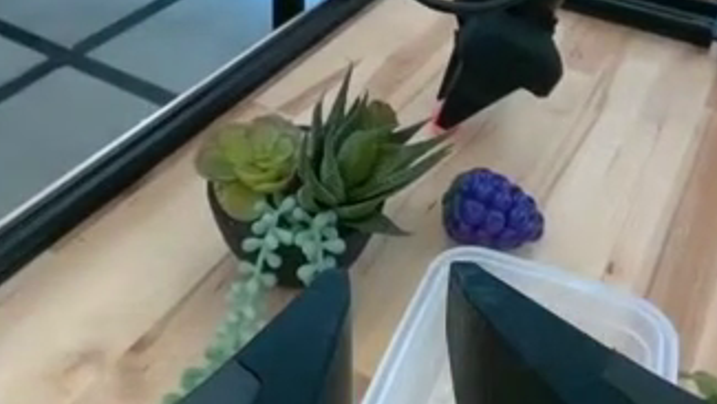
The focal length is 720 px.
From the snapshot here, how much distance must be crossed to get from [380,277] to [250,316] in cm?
9.2

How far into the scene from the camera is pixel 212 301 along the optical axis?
41.3 centimetres

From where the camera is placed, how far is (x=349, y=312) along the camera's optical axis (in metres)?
0.094

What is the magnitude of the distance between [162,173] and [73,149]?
1439 mm

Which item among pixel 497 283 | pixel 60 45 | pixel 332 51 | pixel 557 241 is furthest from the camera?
pixel 60 45

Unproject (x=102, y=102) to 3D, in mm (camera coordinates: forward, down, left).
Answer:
(1959, -278, 717)

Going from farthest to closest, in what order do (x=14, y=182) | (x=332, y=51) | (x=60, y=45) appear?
1. (x=60, y=45)
2. (x=14, y=182)
3. (x=332, y=51)

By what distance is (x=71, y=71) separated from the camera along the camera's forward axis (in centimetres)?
206.6

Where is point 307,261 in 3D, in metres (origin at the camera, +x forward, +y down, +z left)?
(0.375, 0.031, 0.027)

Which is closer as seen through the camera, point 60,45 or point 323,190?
point 323,190

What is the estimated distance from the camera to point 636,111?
1.909 feet

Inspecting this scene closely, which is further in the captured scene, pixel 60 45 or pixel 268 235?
pixel 60 45

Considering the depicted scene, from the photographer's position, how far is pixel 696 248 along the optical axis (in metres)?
0.466

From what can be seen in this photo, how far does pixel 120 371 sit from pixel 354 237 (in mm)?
142

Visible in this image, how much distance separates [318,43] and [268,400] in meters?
0.597

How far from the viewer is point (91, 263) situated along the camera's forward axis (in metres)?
0.428

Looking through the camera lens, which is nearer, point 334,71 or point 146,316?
point 146,316

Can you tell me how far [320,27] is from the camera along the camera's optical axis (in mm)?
644

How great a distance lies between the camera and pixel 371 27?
666 mm

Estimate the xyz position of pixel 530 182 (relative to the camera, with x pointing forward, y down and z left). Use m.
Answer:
(0.508, -0.014, -0.120)

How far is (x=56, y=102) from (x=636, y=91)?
5.675 feet

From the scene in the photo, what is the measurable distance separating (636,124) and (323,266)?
1.050 feet

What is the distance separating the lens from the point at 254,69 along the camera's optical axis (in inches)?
23.02
